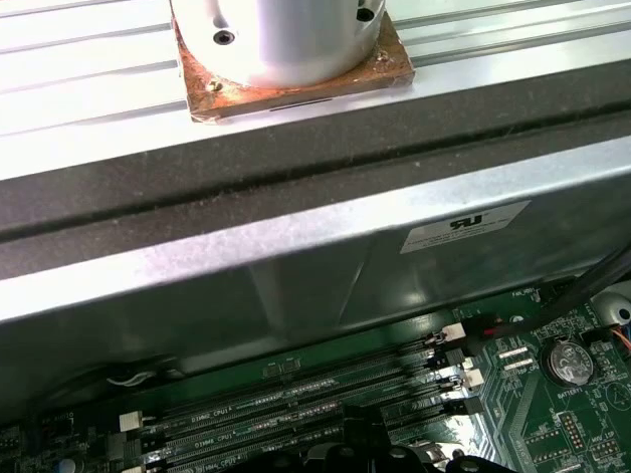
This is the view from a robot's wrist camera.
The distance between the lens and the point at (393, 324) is 8 inches.
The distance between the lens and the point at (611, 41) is 12 inches.
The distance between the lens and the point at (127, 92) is 11 inches.
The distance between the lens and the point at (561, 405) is 7 inches.
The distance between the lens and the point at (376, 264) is 4 inches.
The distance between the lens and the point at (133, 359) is 5 inches.
